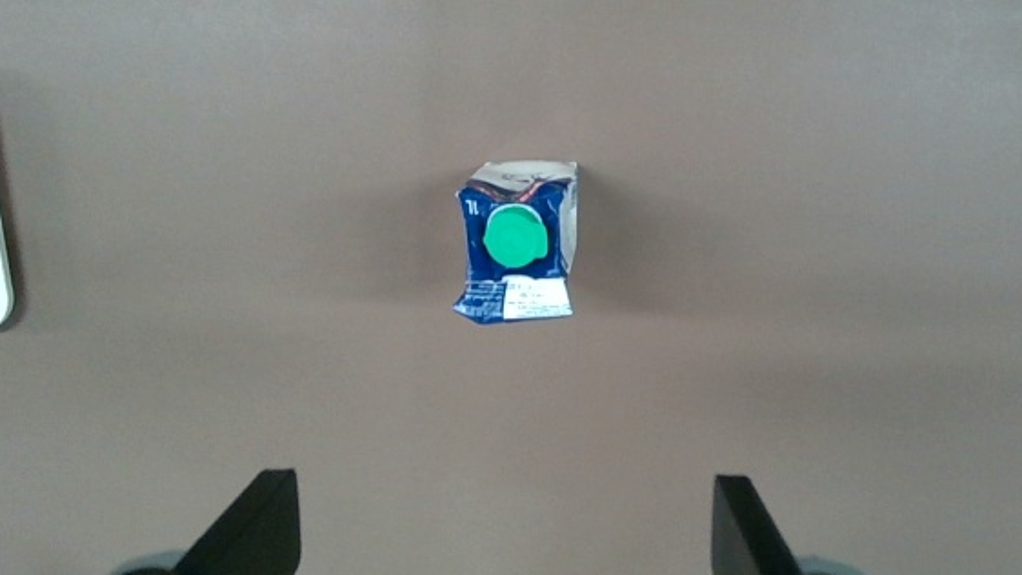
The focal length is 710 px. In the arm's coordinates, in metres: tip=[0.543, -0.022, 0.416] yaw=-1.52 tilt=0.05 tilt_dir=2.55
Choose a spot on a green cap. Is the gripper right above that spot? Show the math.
Green cap: at (515, 241)
Going straight down, the gripper lands at: (548, 279)
Gap right in the image ~ -0.018 m
Gap up in the image ~ 0.021 m
Image right, in the arm's axes = (cos(yaw), sin(yaw)) = (cos(-1.52), sin(-1.52)) = (0.051, -0.999)
Image up, in the arm's axes = (-sin(yaw), cos(yaw)) = (0.999, 0.051)
Move = gap right * image right + gap up * image up = -0.018 * (0.051, -0.999) + 0.021 * (0.999, 0.051) = (0.020, 0.019) m
Goal = tip + move = (0.543, -0.022) + (0.020, 0.019) = (0.563, -0.003) m
Length of the move = sqrt(0.020**2 + 0.019**2) = 0.028 m
Lined up (within 0.02 m)? 0.028 >= 0.02, so no
